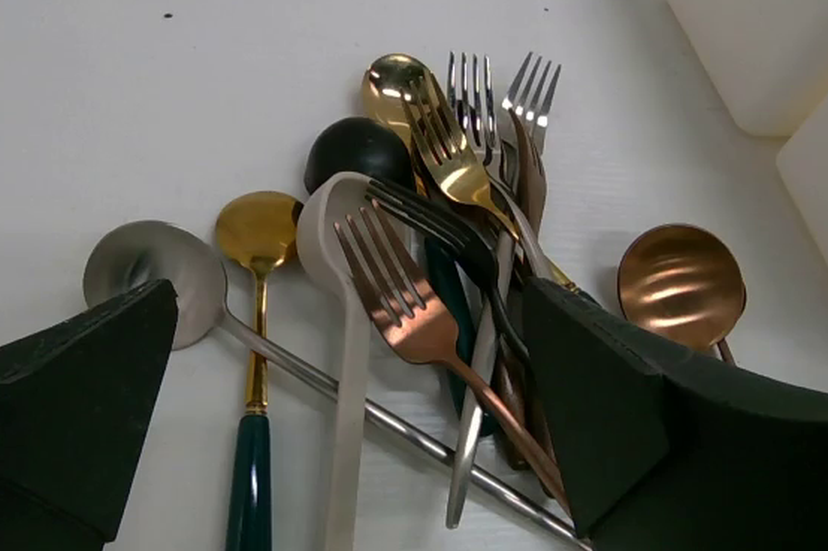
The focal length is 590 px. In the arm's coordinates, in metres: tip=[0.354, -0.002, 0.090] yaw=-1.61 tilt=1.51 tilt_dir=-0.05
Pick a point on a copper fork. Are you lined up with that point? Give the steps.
Copper fork: pixel (404, 308)
Where the gripper would land, going straight down: (339, 382)
Offset right in the picture ≈ 0.022 m
Offset up in the picture ≈ 0.024 m
Picture right, in the arm's axes = (cos(yaw), sin(yaw)) = (cos(-1.61), sin(-1.61)) = (-0.039, -0.999)
Picture up, in the arm's axes = (-sin(yaw), cos(yaw)) = (0.999, -0.039)
Move = offset right × picture right + offset up × picture up = 0.022 × (-0.039, -0.999) + 0.024 × (0.999, -0.039) = (0.023, -0.023) m
Goal = tip + move = (0.354, -0.002) + (0.023, -0.023) = (0.377, -0.025) m
Length of the move = √(0.023² + (-0.023)²) = 0.033 m
Lined up (within 0.02 m)? 0.033 ≥ 0.02, so no
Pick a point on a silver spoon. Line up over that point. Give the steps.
Silver spoon: pixel (139, 253)
Where the gripper would land, going straight down: (339, 382)
Offset right in the picture ≈ -0.076 m
Offset up in the picture ≈ 0.045 m
Picture right, in the arm's axes = (cos(yaw), sin(yaw)) = (cos(-1.61), sin(-1.61)) = (-0.039, -0.999)
Picture up, in the arm's axes = (-sin(yaw), cos(yaw)) = (0.999, -0.039)
Move = offset right × picture right + offset up × picture up = -0.076 × (-0.039, -0.999) + 0.045 × (0.999, -0.039) = (0.048, 0.074) m
Goal = tip + move = (0.354, -0.002) + (0.048, 0.074) = (0.402, 0.072) m
Length of the move = √(0.048² + 0.074²) = 0.088 m
Lined up to begin with (within 0.02 m)? 0.088 ≥ 0.02, so no
